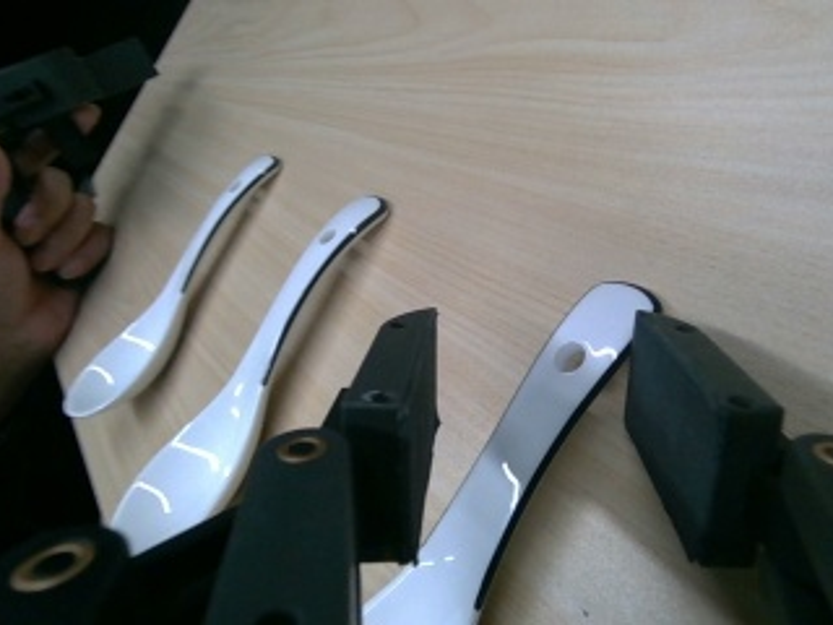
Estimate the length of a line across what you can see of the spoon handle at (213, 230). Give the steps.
Physical size ≈ 6.9 cm
Edges: (172, 287), (267, 157)
Size in pixels = √((267 - 172)² + (287 - 157)²) = 161 px
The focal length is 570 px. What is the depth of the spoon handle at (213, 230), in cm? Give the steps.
Distance = focal length × physical size / size in pixels = 570 × 6.9 / 161 = 24.4 cm
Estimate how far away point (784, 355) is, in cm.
9.6
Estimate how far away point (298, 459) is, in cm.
6.7
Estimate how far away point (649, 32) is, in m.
0.14
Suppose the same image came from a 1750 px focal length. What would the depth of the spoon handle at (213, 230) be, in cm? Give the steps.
Distance = focal length × physical size / size in pixels = 1750 × 6.9 / 161 = 75.0 cm
